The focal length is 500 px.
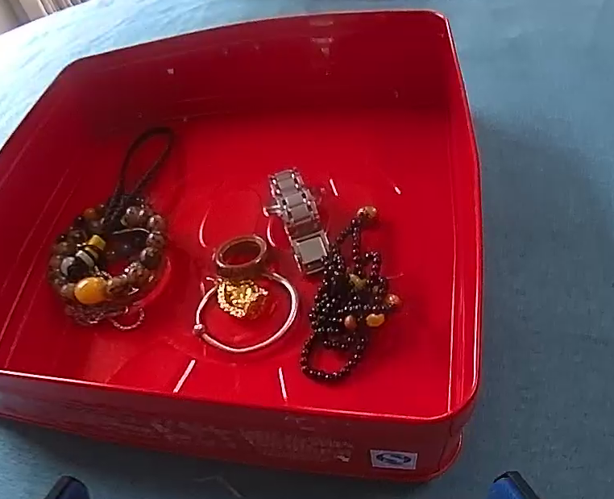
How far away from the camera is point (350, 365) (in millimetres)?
197

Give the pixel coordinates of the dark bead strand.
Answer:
(350, 304)

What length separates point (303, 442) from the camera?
0.142 meters

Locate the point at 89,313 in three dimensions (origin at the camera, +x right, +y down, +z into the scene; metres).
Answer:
(-0.111, 0.030, 0.234)

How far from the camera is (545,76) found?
30.8 cm

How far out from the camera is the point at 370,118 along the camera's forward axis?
303 mm

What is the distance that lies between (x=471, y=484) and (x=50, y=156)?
304mm

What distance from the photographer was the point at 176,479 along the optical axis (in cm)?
18.1

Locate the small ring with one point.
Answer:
[242,255]

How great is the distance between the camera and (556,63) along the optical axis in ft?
1.044

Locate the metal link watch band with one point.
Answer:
[301,223]

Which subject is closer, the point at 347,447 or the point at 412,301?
the point at 347,447

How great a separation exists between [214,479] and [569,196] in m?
0.224

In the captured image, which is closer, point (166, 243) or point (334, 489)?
point (334, 489)

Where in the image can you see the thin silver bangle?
(249, 320)

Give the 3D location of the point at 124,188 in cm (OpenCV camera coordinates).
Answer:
(-11.5, -4.2, 30.2)

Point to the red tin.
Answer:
[462,239]

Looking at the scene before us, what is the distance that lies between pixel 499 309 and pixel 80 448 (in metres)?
0.200

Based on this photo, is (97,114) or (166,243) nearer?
(166,243)

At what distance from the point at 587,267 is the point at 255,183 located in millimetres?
183

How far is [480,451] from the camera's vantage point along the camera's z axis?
170 mm

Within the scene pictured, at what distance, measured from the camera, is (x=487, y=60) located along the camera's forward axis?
32.7cm
